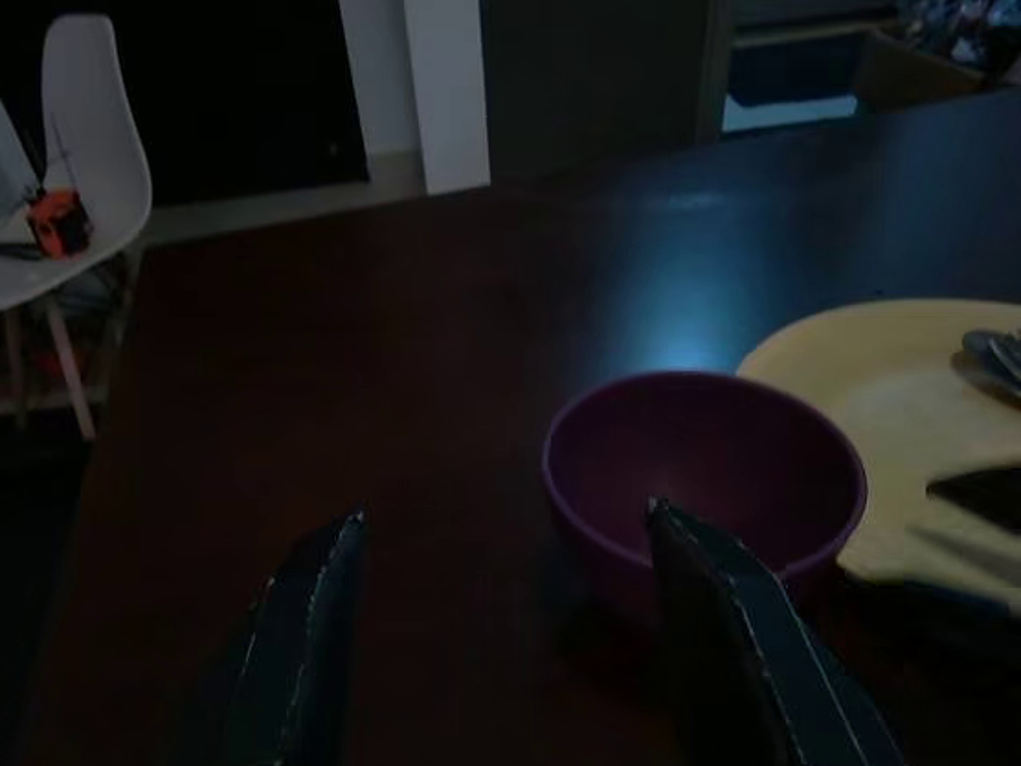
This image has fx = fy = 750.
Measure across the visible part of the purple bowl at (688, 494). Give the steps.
Actual size ≈ 9.5 cm
Edges: (555, 519), (860, 462)
Size in the image = sqrt((860 - 555)^2 + (519 - 462)^2) = 310 px
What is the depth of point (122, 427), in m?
0.39
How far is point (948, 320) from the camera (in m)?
0.37
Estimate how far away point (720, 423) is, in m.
0.28
